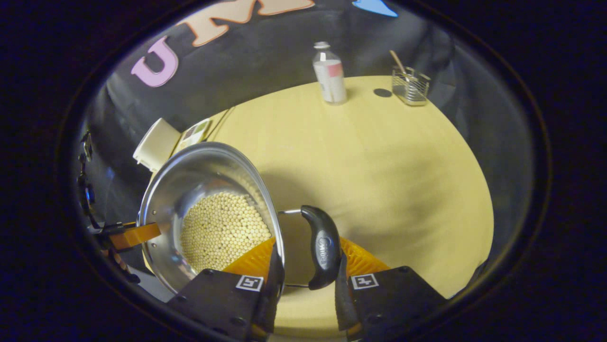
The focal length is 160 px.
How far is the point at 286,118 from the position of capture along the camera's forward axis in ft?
1.20

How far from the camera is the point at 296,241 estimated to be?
0.703 feet

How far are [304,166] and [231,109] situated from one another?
0.43m

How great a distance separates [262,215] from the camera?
7.53 inches

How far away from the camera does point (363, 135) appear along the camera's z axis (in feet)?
0.93

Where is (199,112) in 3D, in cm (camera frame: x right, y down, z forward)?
(-43.7, -29.3, 47.3)

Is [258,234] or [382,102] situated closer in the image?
[258,234]

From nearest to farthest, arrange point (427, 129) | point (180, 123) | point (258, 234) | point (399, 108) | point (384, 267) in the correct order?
point (384, 267), point (258, 234), point (427, 129), point (399, 108), point (180, 123)

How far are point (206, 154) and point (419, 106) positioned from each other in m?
0.49

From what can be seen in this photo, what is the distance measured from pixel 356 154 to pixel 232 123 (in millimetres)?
397

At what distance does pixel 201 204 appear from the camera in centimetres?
22.2

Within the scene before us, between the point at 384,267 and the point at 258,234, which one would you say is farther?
the point at 258,234

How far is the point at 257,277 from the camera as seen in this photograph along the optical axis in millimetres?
66

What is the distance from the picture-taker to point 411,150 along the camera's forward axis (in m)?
0.24

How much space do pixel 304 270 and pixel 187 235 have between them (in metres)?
0.22

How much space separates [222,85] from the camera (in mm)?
389

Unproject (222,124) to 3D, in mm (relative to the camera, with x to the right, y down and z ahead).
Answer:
(-286, -199, 448)

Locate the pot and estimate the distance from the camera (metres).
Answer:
(189,180), 0.205 metres
